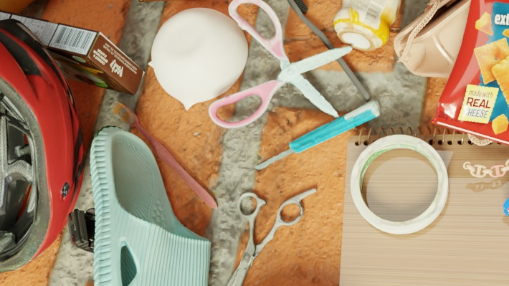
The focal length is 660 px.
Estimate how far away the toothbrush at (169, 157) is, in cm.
73.2
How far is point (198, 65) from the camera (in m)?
0.724
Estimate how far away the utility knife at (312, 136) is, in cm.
69.6
